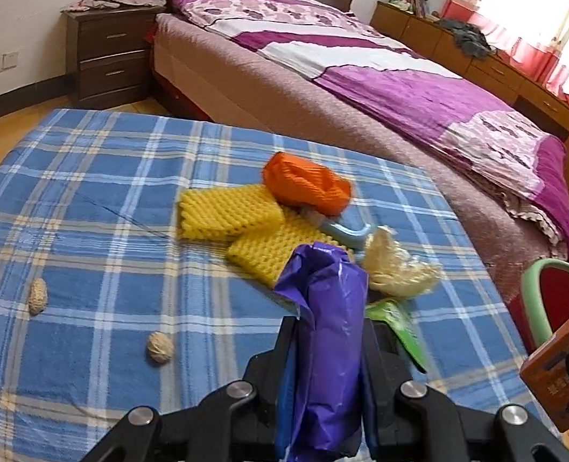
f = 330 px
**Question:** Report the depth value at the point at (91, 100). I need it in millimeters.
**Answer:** The camera is 1344 mm from the point at (91, 100).

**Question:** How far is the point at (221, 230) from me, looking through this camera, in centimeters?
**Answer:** The camera is 25.8 cm from the point at (221, 230).

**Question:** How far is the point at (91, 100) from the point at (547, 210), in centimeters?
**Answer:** 184.4 cm or so.

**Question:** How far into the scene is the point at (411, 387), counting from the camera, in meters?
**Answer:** It's roughly 0.074 m from the lens.

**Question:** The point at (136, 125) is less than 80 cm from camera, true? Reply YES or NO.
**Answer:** YES

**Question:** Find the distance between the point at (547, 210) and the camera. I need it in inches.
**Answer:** 23.5 in from the camera.

